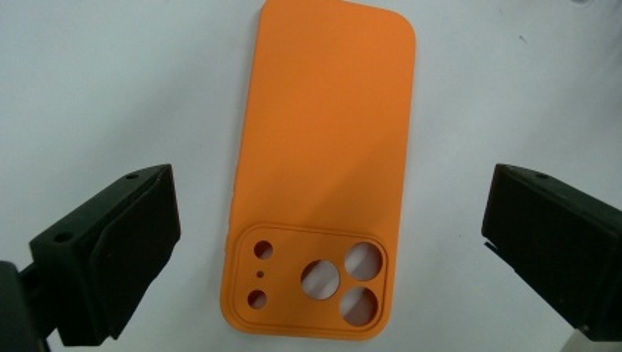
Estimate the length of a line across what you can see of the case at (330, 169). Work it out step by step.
Real size ≈ 7.5 cm
Edge pixels: (238, 160), (404, 177)
Size in the image = √((404 − 238)² + (177 − 160)²) = 167 px
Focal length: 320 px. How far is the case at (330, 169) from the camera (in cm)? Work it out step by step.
Distance = focal length × real size ÷ size in the image = 320 × 7.5 ÷ 167 = 14.4 cm
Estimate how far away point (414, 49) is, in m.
0.152
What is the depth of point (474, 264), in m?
0.161
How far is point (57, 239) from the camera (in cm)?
5.6
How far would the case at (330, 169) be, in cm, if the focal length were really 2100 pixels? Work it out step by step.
Distance = focal length × real size ÷ size in the image = 2100 × 7.5 ÷ 167 = 94.3 cm
